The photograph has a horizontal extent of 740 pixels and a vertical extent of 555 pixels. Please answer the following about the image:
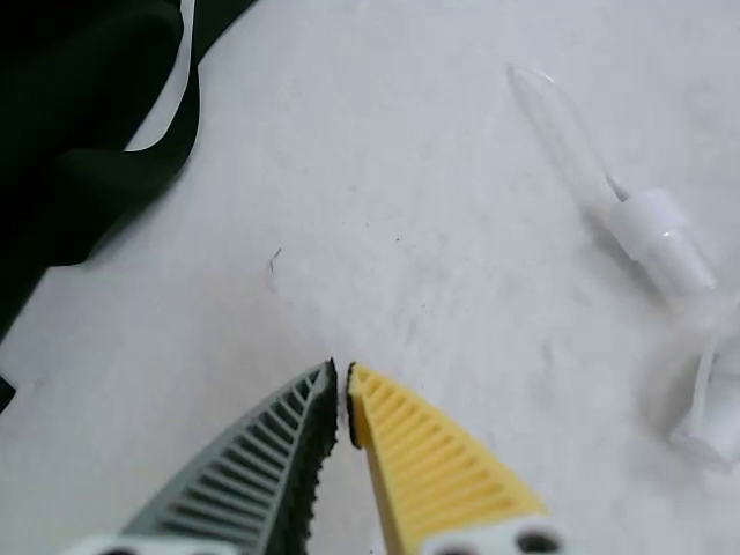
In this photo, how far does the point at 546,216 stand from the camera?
0.22 m

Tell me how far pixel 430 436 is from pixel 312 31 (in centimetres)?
29.1

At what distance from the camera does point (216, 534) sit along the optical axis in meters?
0.08

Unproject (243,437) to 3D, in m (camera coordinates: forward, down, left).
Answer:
(0.101, 0.031, 0.025)

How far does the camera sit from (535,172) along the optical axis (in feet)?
0.77

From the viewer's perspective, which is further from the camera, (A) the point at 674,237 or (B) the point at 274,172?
(B) the point at 274,172

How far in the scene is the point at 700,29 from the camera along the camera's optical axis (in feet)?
0.84

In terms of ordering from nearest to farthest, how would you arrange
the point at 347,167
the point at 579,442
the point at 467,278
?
the point at 579,442 → the point at 467,278 → the point at 347,167

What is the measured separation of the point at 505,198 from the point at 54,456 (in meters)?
0.22

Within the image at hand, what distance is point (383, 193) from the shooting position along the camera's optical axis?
0.25 metres

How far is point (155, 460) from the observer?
8.21 inches

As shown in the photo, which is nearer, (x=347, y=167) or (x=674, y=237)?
(x=674, y=237)

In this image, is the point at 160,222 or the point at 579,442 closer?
the point at 579,442

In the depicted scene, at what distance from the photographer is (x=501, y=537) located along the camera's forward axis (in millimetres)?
76

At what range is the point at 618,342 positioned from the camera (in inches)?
7.51

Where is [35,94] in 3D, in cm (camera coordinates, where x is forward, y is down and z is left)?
(26.1, -9.2, 16.8)

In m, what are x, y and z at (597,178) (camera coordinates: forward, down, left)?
(0.227, -0.043, -0.098)

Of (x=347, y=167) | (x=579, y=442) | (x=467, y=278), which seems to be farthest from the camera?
(x=347, y=167)

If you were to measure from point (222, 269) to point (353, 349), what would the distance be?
8.0 centimetres

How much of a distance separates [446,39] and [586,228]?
145 millimetres

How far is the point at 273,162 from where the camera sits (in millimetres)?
276

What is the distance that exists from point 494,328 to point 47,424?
19.5cm

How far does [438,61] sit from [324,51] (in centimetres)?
7.2
